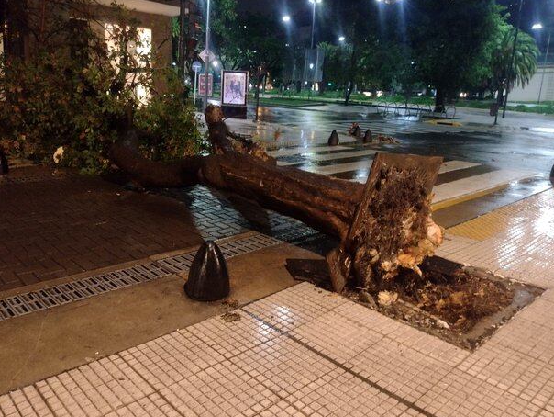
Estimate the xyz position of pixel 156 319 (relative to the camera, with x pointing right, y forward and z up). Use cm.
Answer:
(-93, 373, -85)

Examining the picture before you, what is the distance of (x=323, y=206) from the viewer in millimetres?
4446

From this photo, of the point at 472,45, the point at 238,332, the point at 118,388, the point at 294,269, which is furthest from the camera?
the point at 472,45

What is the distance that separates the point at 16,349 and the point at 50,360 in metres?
0.30

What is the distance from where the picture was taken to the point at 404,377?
10.2ft

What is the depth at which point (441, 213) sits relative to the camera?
7.31 meters

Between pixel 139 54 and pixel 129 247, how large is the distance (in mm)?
5150

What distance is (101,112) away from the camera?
27.4 ft

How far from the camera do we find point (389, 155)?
4.08m

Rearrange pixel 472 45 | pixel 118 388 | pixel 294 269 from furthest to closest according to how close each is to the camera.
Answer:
pixel 472 45 > pixel 294 269 > pixel 118 388

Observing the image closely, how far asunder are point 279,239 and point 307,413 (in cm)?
320

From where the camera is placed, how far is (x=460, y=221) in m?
6.89

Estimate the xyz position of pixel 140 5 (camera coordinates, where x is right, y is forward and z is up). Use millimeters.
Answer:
(-3890, 13725, 5802)

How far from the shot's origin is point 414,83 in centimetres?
3634

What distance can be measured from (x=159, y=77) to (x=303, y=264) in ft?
20.2

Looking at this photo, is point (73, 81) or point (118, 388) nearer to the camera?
point (118, 388)

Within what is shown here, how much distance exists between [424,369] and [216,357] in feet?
4.51

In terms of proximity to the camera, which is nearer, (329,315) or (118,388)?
(118,388)

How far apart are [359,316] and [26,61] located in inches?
324

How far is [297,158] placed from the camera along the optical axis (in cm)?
1171

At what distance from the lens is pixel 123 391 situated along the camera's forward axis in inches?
112

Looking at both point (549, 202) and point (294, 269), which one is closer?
point (294, 269)

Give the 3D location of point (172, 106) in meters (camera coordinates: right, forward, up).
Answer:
(-2.01, 9.30, 1.97)
